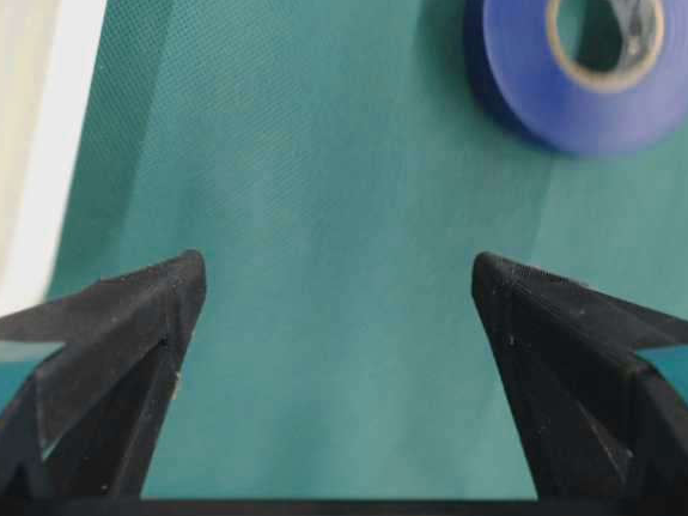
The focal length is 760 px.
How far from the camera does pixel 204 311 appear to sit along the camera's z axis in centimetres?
22.1

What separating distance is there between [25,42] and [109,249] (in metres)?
0.06

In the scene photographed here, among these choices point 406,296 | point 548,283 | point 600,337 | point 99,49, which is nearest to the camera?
point 600,337

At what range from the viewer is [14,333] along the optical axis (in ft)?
0.36

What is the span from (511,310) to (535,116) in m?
0.10

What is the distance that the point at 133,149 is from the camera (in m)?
0.21

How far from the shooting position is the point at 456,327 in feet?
0.78

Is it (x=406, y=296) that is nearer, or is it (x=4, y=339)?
(x=4, y=339)

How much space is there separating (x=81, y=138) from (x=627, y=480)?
17.0 cm

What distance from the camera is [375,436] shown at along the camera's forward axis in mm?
234

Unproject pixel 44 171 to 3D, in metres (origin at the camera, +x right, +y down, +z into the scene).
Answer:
(-0.068, -0.020, 0.171)

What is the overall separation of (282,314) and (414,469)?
64mm

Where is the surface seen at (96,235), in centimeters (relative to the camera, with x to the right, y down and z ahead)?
(-7.0, -0.6, 21.3)

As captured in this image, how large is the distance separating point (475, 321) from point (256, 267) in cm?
7.0

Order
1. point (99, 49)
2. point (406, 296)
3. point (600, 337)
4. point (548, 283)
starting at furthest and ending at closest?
1. point (406, 296)
2. point (99, 49)
3. point (548, 283)
4. point (600, 337)

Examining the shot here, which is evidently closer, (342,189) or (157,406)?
(157,406)

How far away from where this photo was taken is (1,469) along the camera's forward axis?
0.291 ft

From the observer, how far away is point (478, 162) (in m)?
0.24

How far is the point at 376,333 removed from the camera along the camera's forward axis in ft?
0.76

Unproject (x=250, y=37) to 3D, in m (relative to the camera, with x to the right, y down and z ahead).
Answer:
(-0.027, -0.064, 0.219)

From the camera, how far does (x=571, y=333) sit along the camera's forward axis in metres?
0.11

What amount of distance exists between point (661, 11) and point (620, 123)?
0.04 meters

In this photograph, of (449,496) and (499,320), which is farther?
(449,496)
